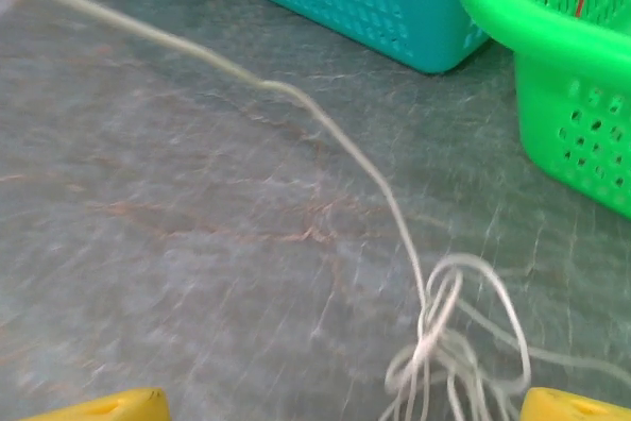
If air were blown at the teal basket located at (x=430, y=36) from the photo's middle outward, which way would the teal basket located at (x=430, y=36) be pushed, left or right?
right

In a selfie-style mirrored version of this photo, is the teal basket located at (x=430, y=36) on the left side?
yes

If this photo were printed on thin paper and viewed from the printed side, on which side would the green basket located at (x=598, y=61) be: right or left?
right

